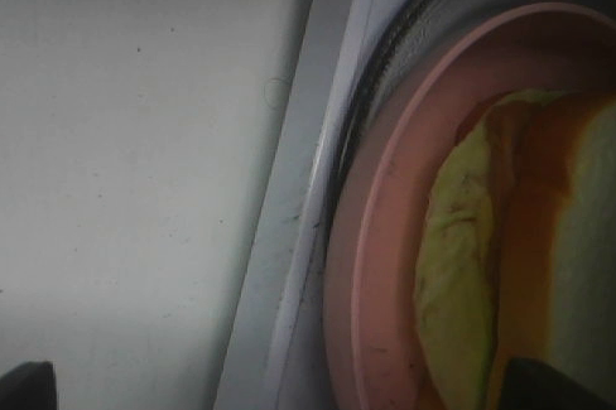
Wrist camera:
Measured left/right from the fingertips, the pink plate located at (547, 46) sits 10.3 cm to the right.
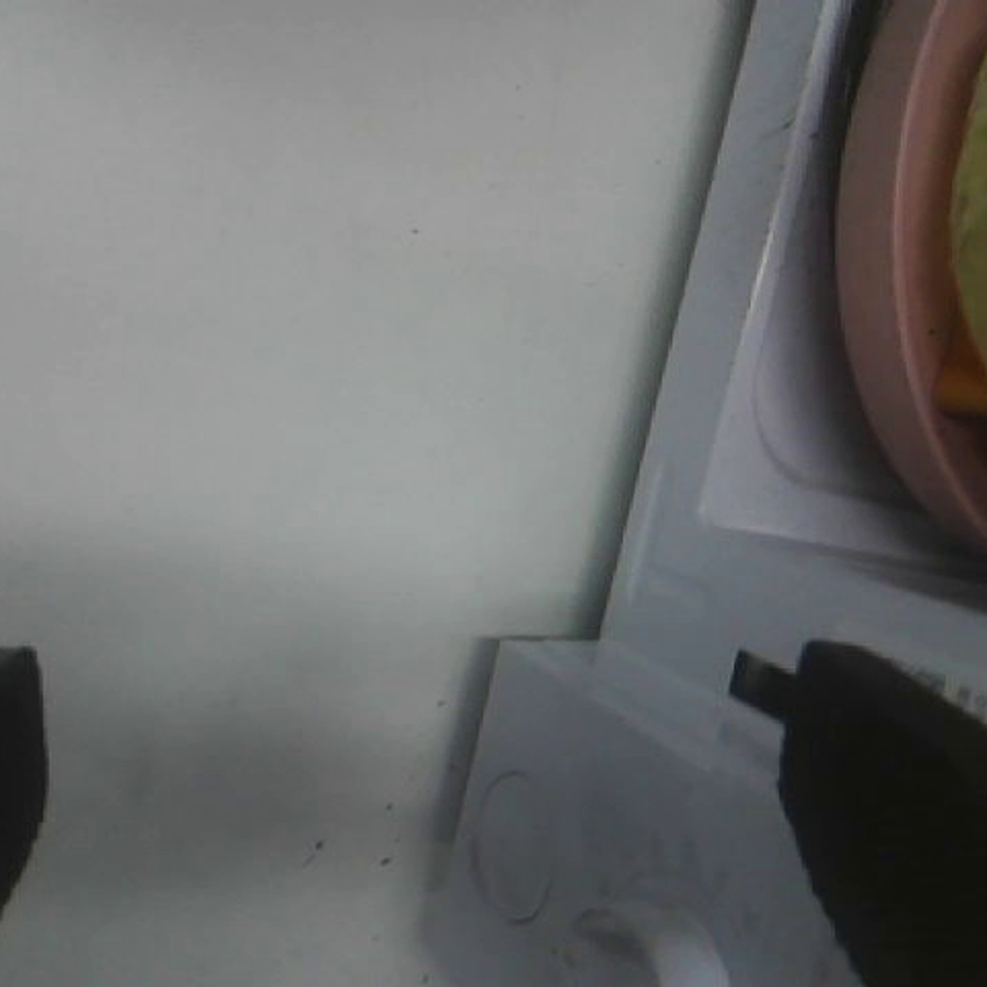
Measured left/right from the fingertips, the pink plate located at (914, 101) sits 11.4 cm to the right.
